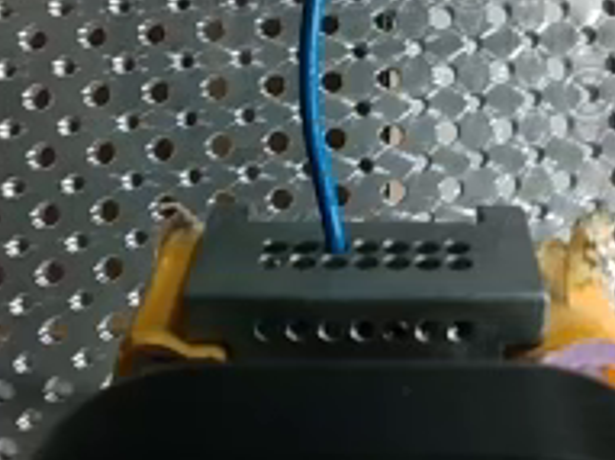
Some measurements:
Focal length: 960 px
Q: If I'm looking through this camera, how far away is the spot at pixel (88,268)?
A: 33.8 centimeters, roughly.
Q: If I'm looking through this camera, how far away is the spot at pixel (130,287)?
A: 33.8 centimeters, roughly.
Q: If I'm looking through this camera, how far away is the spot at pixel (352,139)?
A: 33.4 centimeters, roughly.
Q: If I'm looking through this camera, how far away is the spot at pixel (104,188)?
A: 33.6 centimeters, roughly.
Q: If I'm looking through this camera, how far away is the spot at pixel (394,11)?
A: 33.2 centimeters, roughly.
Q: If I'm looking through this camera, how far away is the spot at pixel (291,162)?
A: 33.5 centimeters, roughly.
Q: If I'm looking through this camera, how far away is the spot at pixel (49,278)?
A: 34.0 centimeters.
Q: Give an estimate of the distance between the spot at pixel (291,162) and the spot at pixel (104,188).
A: Close to 6.5 centimeters.
